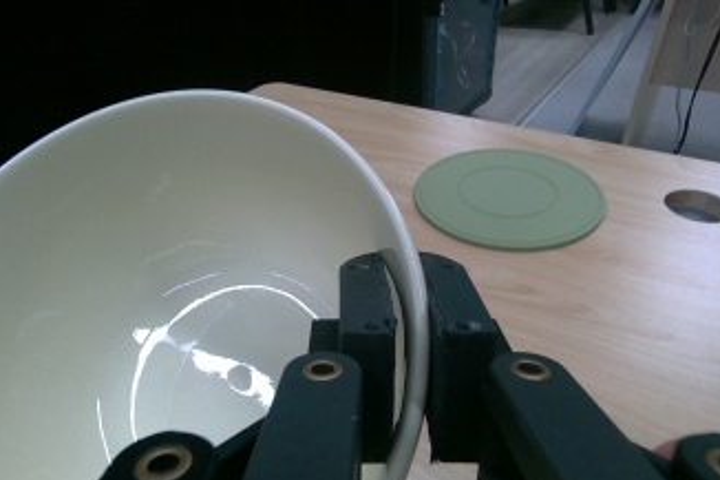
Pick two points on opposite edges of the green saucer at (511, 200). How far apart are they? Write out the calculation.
Physical size ≈ 15.6 cm
Edge pixels: (416, 200), (604, 200)
Apparent size = 604 − 416 = 188 px
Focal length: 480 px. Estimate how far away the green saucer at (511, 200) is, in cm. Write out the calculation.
Distance = focal length × physical size / apparent size = 480 × 15.6 / 188 = 39.8 cm
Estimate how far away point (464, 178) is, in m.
0.443
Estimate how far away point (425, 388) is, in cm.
7.9
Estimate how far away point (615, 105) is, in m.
2.022
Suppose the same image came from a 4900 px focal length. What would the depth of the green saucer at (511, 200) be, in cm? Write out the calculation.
Distance = focal length × physical size / apparent size = 4900 × 15.6 / 188 = 406.6 cm
